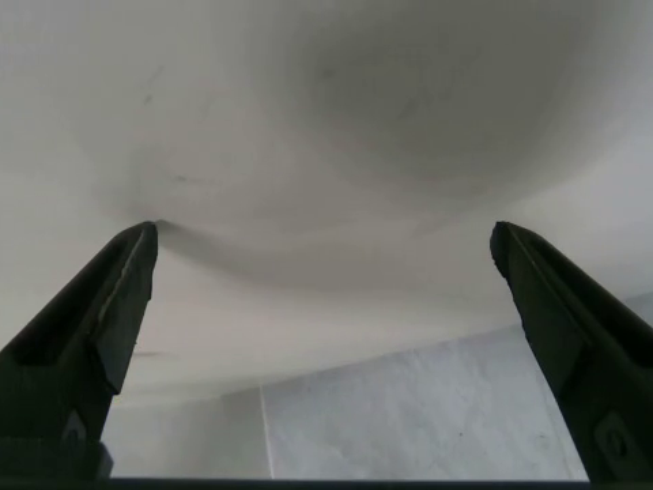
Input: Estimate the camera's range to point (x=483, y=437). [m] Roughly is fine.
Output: 0.67 meters
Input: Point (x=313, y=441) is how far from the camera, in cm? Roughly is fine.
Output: 88 centimeters
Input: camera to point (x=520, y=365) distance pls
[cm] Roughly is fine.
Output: 66 centimeters
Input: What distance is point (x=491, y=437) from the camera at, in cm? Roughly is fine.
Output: 67 centimeters
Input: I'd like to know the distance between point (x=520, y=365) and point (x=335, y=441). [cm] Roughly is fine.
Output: 38 centimeters
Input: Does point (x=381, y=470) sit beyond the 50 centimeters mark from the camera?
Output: yes
